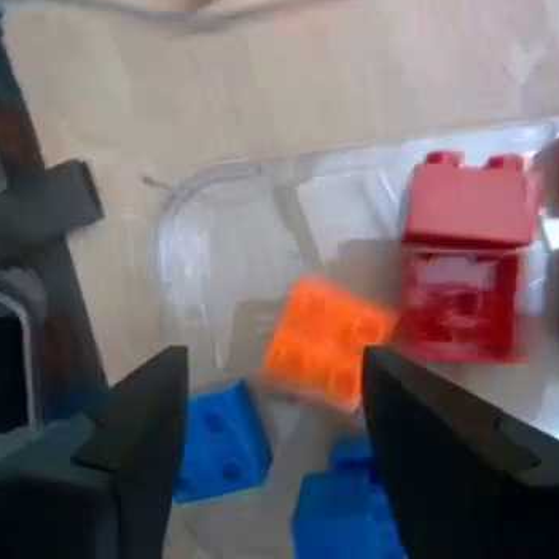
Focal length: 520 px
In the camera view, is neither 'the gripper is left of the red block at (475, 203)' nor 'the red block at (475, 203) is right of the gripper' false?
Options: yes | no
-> yes
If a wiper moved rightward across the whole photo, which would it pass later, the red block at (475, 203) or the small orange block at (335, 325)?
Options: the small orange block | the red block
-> the red block
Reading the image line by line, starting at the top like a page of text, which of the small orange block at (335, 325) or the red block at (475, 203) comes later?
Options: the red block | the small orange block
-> the small orange block
